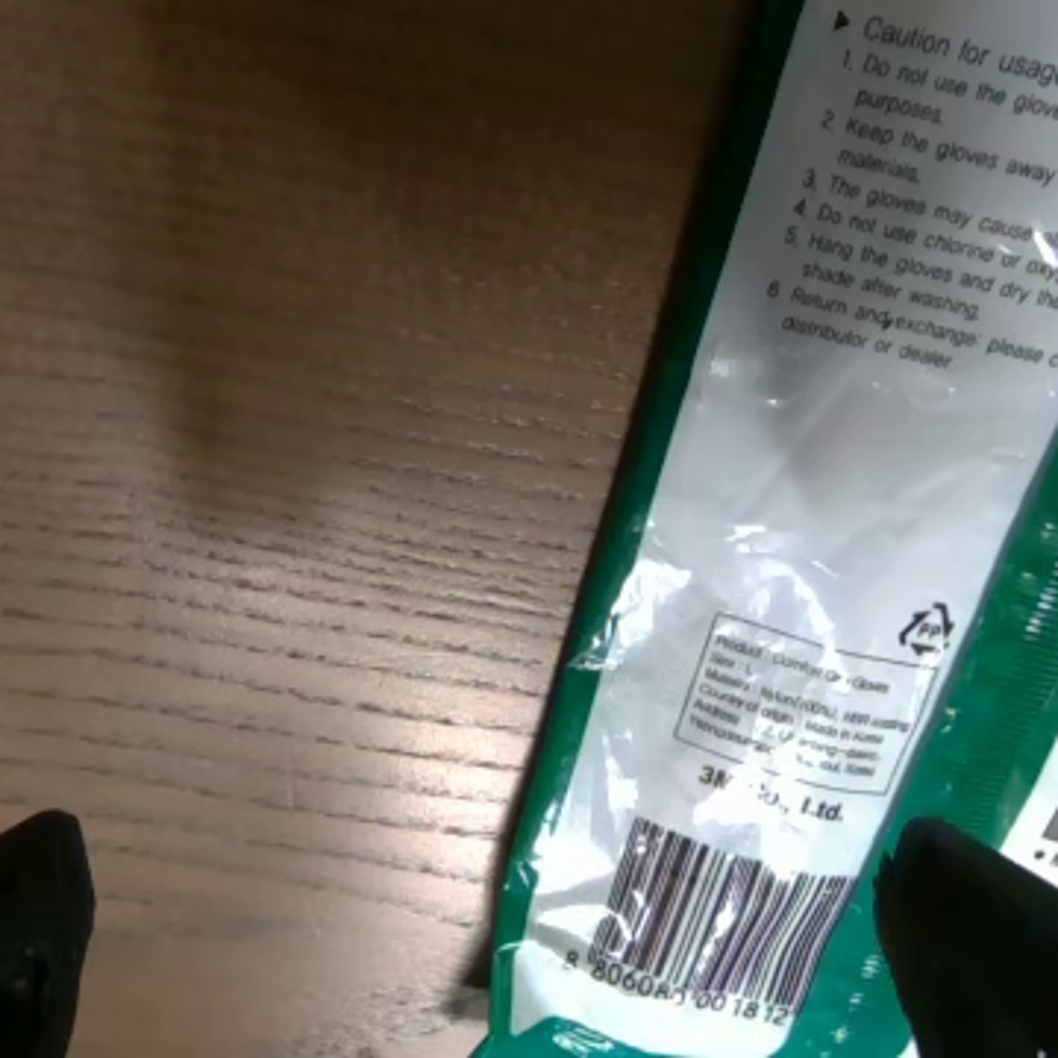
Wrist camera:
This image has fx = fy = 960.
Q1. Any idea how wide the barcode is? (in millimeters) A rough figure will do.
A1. About 35 millimetres.

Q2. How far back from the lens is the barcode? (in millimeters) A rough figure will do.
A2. 152 millimetres.

